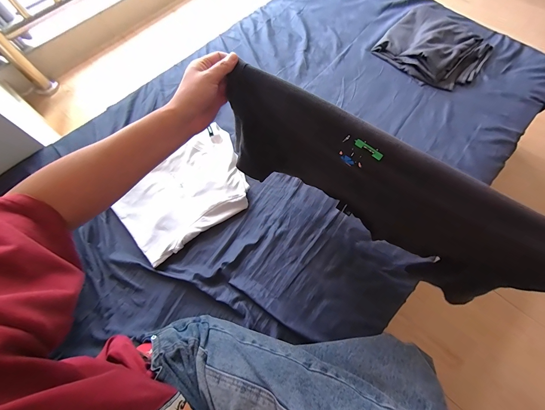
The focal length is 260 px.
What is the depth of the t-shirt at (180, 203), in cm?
70.2
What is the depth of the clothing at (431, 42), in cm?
86.9
